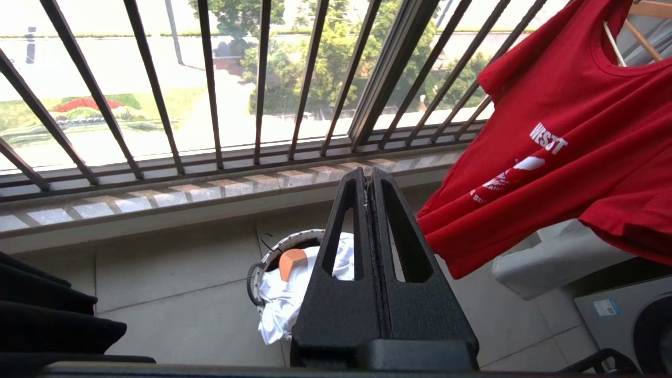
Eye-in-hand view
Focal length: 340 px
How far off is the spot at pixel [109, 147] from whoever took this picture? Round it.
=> around 99 cm
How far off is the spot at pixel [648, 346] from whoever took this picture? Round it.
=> around 136 cm
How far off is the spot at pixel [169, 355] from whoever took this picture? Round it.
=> around 115 cm
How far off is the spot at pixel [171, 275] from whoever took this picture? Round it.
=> around 126 cm
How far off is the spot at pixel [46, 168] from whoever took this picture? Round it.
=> around 100 cm
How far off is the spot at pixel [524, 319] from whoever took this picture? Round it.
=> around 157 cm
